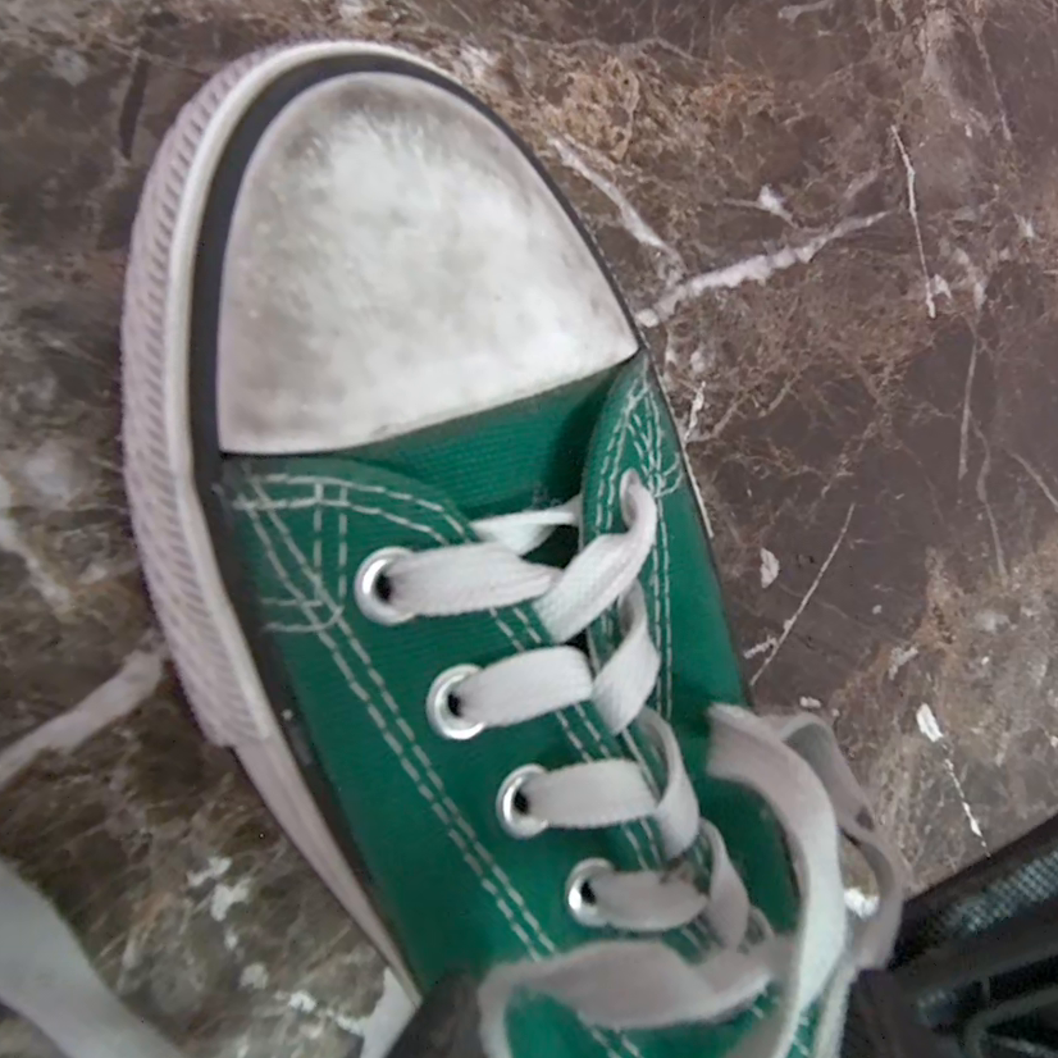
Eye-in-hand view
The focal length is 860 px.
The span of the scuffed white toe cap at (422, 300) from edge to edge is 0.054 meters.
The picture puts the scuffed white toe cap at (422, 300) at a depth of 0.120 meters.
The camera sees the sneaker at (422, 536) at a depth of 0.116 meters.
